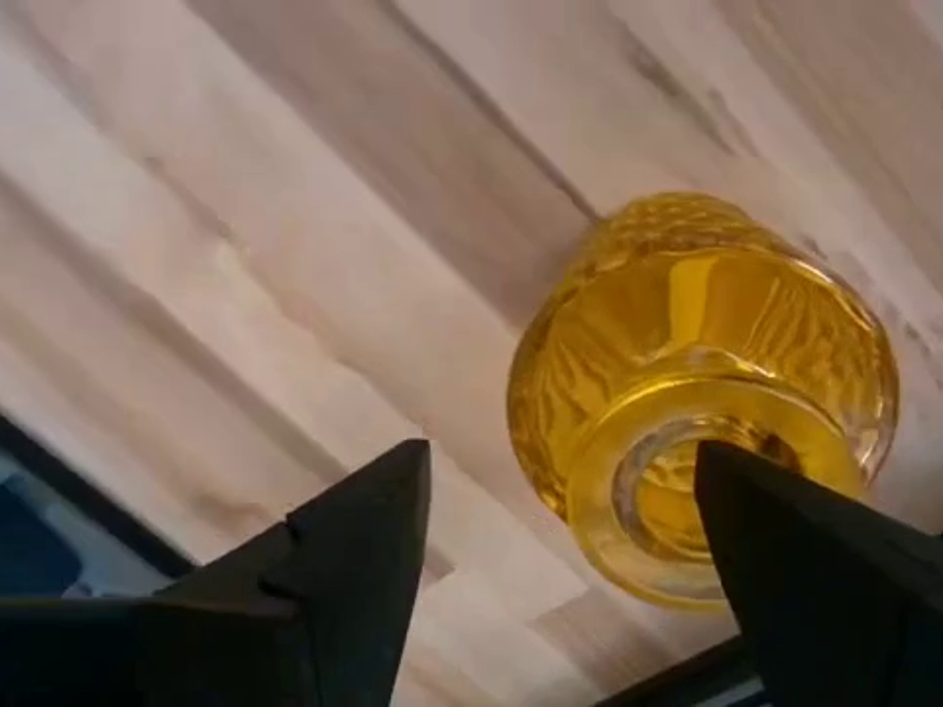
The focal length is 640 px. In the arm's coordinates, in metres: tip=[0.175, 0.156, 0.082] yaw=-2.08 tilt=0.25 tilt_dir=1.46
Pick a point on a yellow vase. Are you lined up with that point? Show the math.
Yellow vase: pixel (700, 340)
Going straight down, the gripper lands at: (573, 461)
Error right in the image ≈ 0.019 m
Error up in the image ≈ 0.021 m
Image right, in the arm's axes = (cos(yaw), sin(yaw)) = (cos(-2.08), sin(-2.08)) = (-0.487, -0.873)
Image up, in the arm's axes = (-sin(yaw), cos(yaw)) = (0.873, -0.487)
Move = error right × image right + error up × image up = 0.019 × (-0.487, -0.873) + 0.021 × (0.873, -0.487) = (0.009, -0.027) m
Goal = tip + move = (0.175, 0.156) + (0.009, -0.027) = (0.184, 0.129) m
Distance to move = √(0.009² + (-0.027)²) = 0.028 m
Lined up (within 0.02 m)? 0.028 ≥ 0.02, so no
